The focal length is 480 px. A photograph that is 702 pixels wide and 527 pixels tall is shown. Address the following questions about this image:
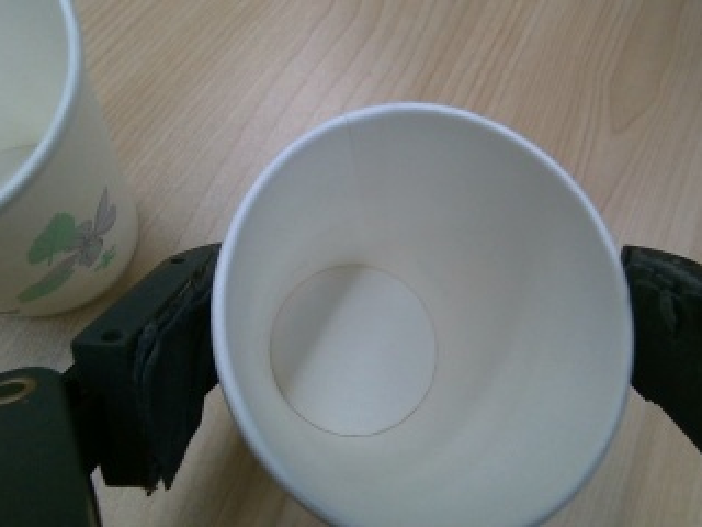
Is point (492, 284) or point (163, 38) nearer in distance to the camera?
point (492, 284)

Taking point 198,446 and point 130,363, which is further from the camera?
point 198,446

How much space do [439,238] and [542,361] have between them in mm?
38

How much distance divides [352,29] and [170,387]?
0.527 feet

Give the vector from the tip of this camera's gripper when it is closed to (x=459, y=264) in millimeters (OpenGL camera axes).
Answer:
(12, 2, -5)

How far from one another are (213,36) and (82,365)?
147 mm

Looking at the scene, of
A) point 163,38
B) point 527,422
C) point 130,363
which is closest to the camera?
point 130,363

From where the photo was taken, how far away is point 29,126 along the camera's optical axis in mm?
143

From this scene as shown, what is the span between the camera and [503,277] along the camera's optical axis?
103 millimetres

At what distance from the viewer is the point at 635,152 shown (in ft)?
0.635

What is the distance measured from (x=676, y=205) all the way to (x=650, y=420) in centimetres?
8.9

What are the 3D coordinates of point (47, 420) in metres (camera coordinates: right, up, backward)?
(-0.036, -0.019, -0.058)

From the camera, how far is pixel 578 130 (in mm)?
192

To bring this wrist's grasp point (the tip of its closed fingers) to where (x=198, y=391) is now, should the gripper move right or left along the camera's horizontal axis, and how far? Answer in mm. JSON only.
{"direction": "left", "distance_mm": 41}

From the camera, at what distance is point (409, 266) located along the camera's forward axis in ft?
0.442

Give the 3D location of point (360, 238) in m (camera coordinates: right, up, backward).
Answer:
(0.003, 0.007, -0.126)

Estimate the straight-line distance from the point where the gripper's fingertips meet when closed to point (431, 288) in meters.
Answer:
0.025

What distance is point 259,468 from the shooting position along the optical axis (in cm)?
14.0

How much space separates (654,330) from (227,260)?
7.4 centimetres

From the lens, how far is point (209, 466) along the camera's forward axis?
138 millimetres

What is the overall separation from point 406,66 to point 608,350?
0.141m

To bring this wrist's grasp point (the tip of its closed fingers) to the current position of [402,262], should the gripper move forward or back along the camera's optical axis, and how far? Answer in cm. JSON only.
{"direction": "forward", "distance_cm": 2.4}

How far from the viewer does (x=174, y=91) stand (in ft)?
0.549

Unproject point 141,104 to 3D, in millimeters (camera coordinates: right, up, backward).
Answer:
(-71, 54, -164)

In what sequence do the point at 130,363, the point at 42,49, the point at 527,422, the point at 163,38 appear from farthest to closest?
1. the point at 163,38
2. the point at 42,49
3. the point at 527,422
4. the point at 130,363

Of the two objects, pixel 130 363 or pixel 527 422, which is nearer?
pixel 130 363

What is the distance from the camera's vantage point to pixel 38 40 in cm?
10.8
